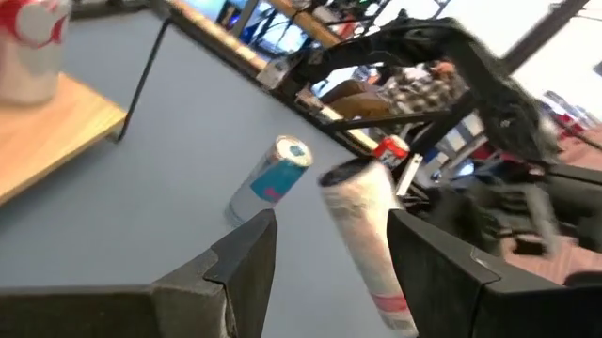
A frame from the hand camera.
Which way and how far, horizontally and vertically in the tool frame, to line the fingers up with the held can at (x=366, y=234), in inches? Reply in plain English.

The alignment correction needed for the held can at (x=366, y=234) in the gripper's own frame is 1.5 inches right and 2.8 inches down.

